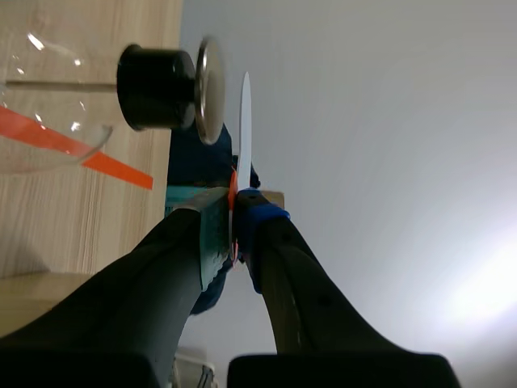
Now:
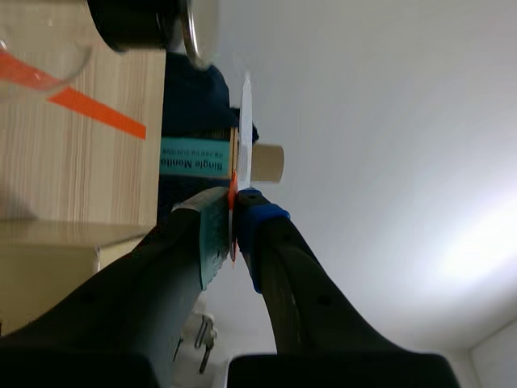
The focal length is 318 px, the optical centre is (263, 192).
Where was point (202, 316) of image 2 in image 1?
[202, 366]
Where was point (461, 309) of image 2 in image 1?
[474, 356]
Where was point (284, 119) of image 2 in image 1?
[284, 164]
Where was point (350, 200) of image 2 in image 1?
[352, 243]
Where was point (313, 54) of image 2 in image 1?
[310, 104]
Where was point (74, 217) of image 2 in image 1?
[83, 267]
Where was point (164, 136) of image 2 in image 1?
[169, 185]
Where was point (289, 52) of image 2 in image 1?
[288, 103]
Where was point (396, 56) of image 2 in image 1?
[389, 105]
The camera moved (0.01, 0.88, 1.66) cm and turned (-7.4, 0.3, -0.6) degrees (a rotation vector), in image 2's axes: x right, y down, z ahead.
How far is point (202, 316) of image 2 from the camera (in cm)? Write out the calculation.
Same point in image 1: (202, 366)
Lens distortion: small
With the camera's turn undone = (202, 366) rotated by (7.4, -0.3, 0.6) degrees = (202, 315)
Parallax in y = 315 − 316 = -1 px, too small to triangulate
Depth ≈ 195.3 cm
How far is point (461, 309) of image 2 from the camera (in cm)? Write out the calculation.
Same point in image 1: (474, 356)
Lens distortion: small
With the camera's turn undone = (474, 356) rotated by (7.4, -0.3, 0.6) degrees = (459, 309)
Parallax in x = 459 − 461 = -2 px, too small to triangulate
Depth ≈ 181.4 cm
